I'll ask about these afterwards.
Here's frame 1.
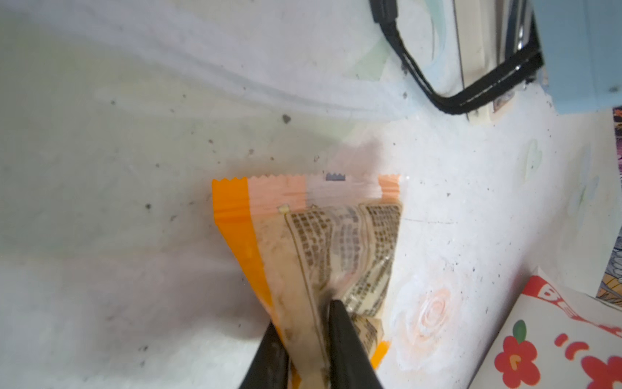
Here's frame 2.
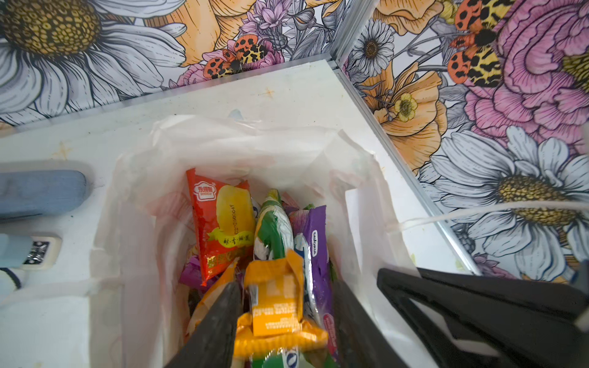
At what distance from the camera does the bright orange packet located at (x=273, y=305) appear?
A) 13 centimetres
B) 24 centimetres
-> A
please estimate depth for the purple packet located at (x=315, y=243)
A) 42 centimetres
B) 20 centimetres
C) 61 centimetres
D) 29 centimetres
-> B
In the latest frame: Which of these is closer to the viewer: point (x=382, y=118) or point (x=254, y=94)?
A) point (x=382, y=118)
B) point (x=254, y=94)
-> B
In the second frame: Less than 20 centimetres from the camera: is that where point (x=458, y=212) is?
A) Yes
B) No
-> B
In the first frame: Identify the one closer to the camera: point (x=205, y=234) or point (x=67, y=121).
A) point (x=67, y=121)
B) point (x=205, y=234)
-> A
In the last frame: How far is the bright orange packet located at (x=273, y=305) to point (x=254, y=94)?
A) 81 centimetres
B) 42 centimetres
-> B
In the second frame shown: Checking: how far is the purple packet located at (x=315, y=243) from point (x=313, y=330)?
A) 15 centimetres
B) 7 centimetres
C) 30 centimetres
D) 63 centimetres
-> B
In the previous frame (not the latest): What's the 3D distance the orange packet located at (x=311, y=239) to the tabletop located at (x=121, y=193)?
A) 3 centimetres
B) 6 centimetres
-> B
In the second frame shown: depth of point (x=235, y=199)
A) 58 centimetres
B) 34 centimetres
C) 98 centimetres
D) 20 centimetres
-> D
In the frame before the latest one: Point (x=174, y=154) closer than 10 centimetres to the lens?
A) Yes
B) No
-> A
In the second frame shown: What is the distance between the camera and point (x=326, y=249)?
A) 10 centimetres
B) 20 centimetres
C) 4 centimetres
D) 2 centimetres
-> B
